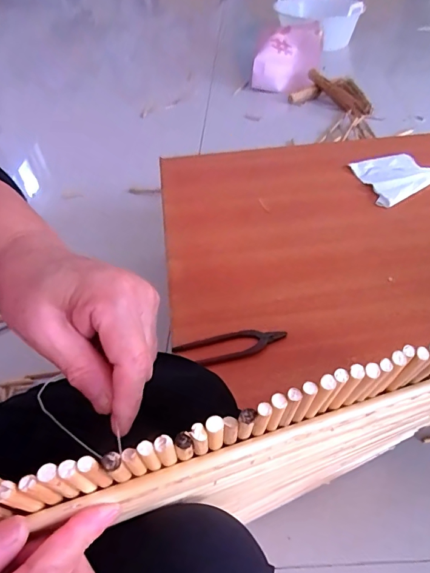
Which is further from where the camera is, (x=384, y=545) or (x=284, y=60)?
(x=284, y=60)

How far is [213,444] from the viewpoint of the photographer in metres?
0.205

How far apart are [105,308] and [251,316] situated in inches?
15.44

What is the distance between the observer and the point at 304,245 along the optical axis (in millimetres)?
701

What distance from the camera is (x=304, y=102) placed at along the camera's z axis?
1890 millimetres

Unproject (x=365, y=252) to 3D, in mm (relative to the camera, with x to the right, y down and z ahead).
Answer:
(260, -54, 682)

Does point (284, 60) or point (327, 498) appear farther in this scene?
point (284, 60)

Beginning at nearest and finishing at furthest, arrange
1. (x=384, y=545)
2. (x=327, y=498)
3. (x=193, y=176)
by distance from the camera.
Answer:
(x=384, y=545), (x=327, y=498), (x=193, y=176)

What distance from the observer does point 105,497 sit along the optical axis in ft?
0.626

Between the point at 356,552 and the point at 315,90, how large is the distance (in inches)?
71.37

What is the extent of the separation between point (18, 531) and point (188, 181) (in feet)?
2.582

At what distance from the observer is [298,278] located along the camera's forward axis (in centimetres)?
64.5

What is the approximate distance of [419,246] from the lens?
0.680m

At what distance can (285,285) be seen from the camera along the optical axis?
0.636m

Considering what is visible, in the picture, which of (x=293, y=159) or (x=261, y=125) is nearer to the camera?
(x=293, y=159)

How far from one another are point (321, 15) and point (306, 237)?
2.252 metres

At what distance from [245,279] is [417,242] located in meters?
0.309

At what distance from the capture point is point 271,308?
0.607 meters

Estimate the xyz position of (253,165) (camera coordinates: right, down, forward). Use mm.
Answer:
(97, -247, 940)

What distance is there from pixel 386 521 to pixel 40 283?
0.593 m

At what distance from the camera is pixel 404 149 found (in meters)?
0.937

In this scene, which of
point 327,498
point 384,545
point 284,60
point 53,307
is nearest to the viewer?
point 53,307

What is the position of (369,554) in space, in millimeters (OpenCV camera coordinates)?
(228, 393, 514)
